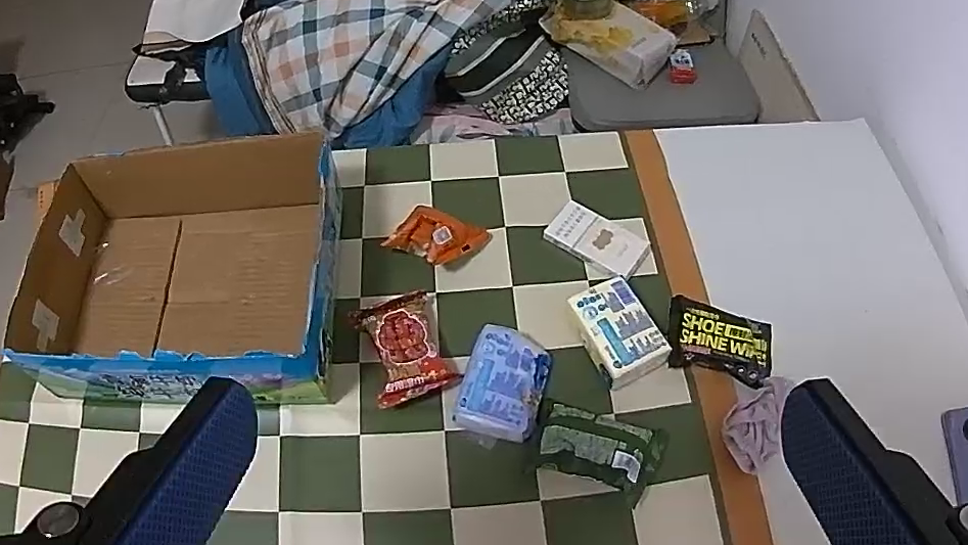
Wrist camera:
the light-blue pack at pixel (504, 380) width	3.0 inches
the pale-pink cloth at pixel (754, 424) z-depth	22.3 inches
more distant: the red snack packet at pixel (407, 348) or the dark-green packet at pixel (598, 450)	the red snack packet
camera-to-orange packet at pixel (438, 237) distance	26.7 inches
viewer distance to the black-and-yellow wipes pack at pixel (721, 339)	24.4 inches
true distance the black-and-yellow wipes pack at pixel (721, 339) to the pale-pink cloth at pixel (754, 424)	3.8 inches
